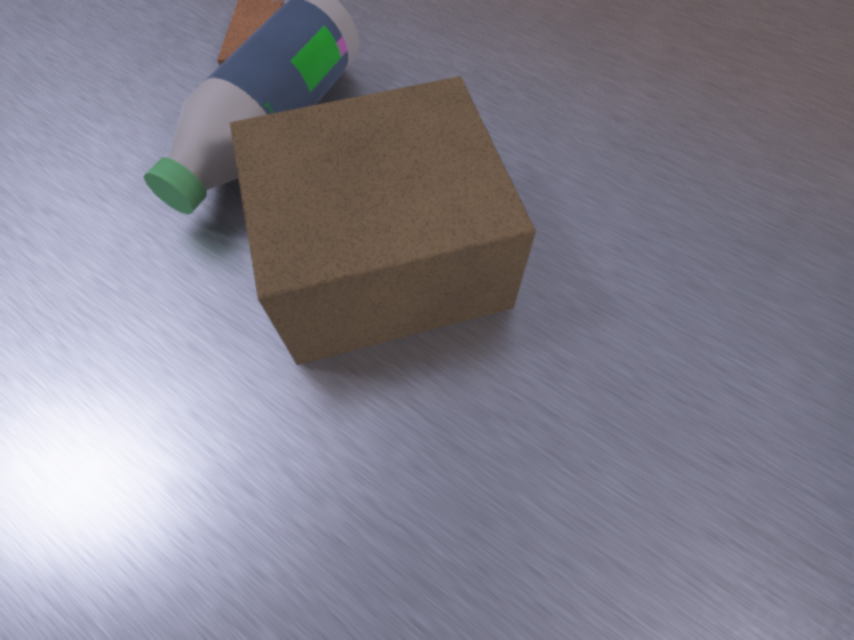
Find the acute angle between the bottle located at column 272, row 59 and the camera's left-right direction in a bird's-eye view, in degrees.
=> 64 degrees.
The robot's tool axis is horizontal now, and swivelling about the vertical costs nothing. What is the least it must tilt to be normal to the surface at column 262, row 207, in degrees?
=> 90 degrees.
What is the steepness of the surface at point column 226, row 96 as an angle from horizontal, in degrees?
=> 17 degrees.
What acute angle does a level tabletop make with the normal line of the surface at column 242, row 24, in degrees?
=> 90 degrees.
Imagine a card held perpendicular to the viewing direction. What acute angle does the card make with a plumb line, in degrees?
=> 62 degrees.
